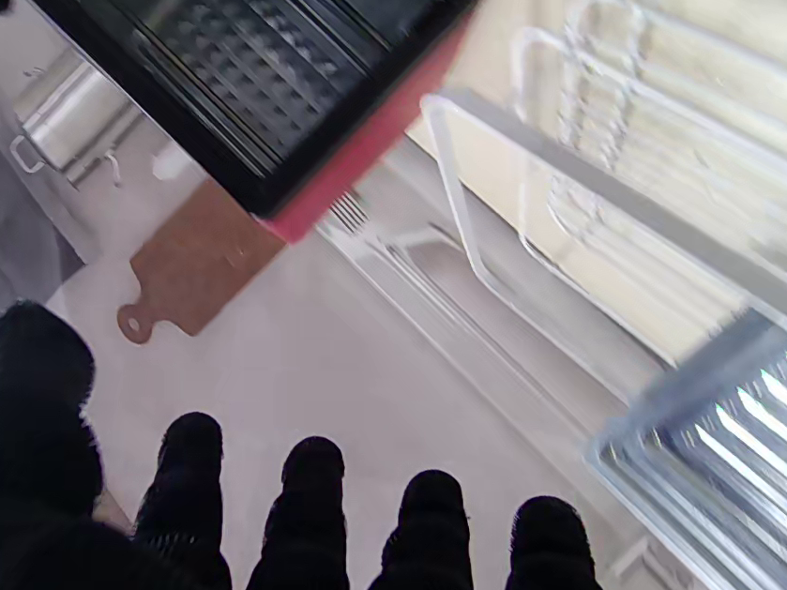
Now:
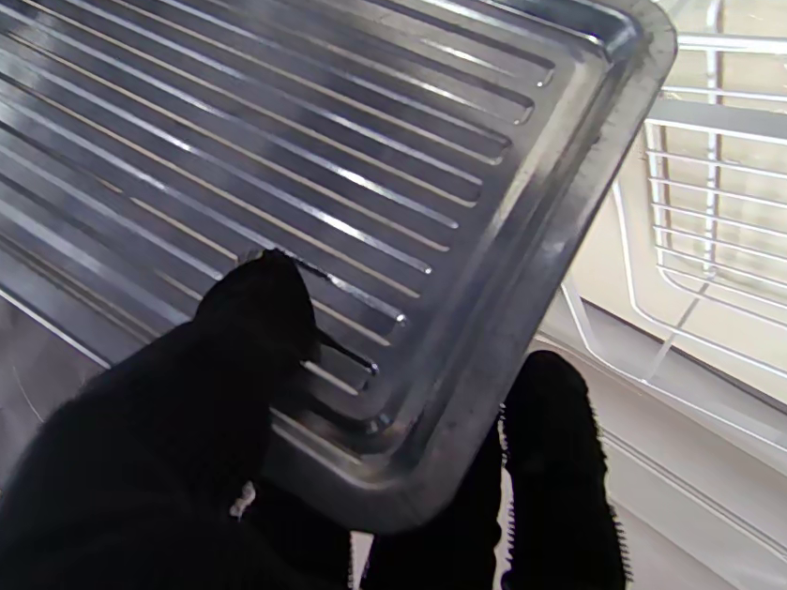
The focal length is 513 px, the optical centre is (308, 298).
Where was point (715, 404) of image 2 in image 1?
[574, 321]
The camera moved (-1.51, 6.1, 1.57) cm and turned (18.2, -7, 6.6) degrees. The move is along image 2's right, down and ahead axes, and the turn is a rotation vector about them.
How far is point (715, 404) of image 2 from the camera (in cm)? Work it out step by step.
Same point in image 1: (574, 321)
Lens distortion: small
Corrected for the turn = (574, 321) rotated by (-18.2, 7, -6.6) degrees = (691, 461)
Parallax in y = 461 − 404 = 57 px
Pixels from centre = 461 − 298 = 163 px
Depth = (focal length × move down − pixels from centre × move ahead) / parallax = (513 × 6.1 − 163 × 1.57) / 57 = (3129.3 − 255.91) / 57 = 2873.39 / 57 = 50.4 cm
